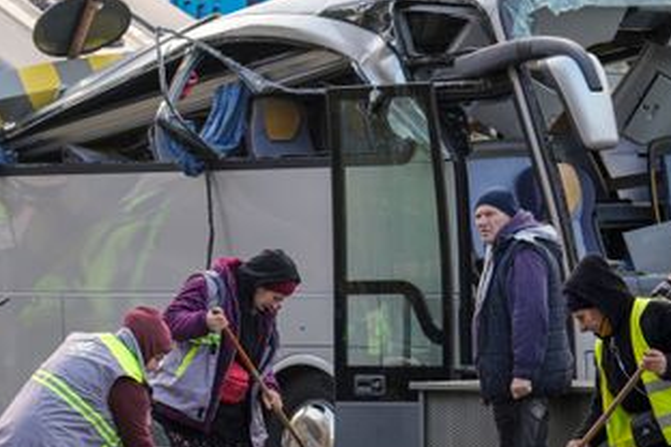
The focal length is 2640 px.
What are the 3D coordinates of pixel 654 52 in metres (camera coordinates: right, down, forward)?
(1.79, -0.96, 14.95)

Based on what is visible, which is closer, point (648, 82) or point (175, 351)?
point (175, 351)

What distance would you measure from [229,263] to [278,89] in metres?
2.55

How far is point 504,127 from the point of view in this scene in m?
14.0

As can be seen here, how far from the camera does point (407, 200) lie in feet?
46.5

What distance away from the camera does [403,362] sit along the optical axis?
554 inches

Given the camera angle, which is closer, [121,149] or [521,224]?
[521,224]

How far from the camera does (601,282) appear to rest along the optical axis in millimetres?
10305

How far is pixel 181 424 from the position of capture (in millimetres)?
12676

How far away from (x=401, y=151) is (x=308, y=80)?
1.10 m

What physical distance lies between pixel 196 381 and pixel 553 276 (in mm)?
1773

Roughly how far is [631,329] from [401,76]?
4188mm

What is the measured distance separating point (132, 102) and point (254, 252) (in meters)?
1.76

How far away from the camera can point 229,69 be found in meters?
15.5

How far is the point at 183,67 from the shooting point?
1583 centimetres

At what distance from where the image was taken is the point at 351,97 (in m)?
14.3

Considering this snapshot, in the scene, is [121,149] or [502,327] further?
[121,149]

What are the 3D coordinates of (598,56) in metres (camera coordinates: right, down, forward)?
(1.47, -0.93, 14.87)

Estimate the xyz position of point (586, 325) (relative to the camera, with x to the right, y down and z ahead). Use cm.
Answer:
(98, 40, 1042)

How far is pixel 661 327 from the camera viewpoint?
10243mm

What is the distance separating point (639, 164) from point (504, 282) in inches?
85.9
